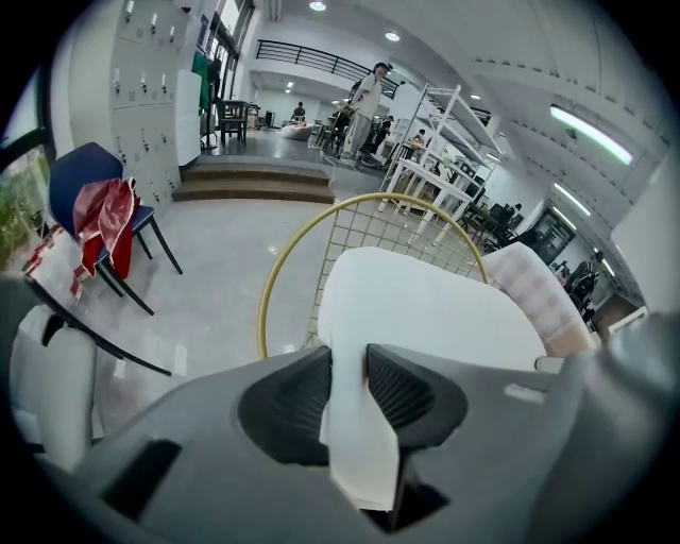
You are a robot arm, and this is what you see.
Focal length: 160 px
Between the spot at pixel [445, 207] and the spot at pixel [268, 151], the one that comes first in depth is the spot at pixel [268, 151].
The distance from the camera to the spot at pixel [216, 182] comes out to 1.33 m.
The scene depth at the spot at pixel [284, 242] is 1.16 m.
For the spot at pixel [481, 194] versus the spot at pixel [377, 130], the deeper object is the spot at pixel [377, 130].
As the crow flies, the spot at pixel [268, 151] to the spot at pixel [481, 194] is 4.20 m.
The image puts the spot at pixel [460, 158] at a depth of 2.13 m.
